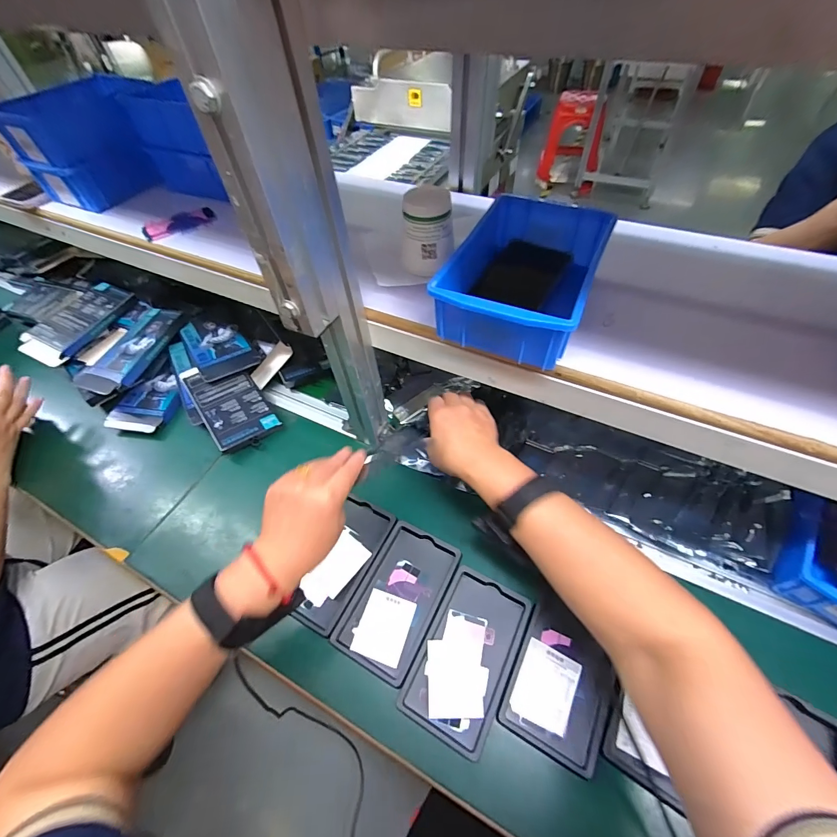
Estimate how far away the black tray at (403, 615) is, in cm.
45.7
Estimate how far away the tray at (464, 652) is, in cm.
42.2
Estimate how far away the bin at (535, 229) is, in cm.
39.1
